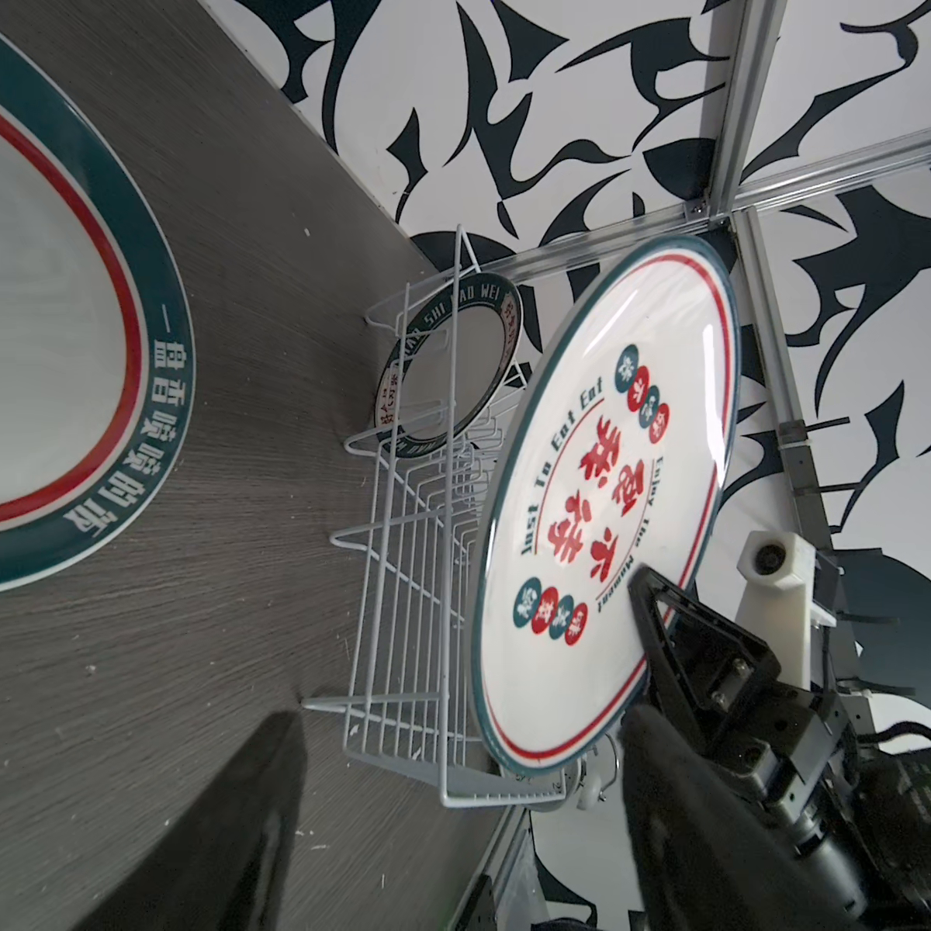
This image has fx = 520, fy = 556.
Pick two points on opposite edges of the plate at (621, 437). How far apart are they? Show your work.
Physical size ≈ 19.3 cm
Edge pixels: (514, 770), (691, 237)
Size in pixels = √((691 − 514)² + (770 − 237)²) = 562 px
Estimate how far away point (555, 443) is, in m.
0.178
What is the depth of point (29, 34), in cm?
24.5
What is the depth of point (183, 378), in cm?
26.4
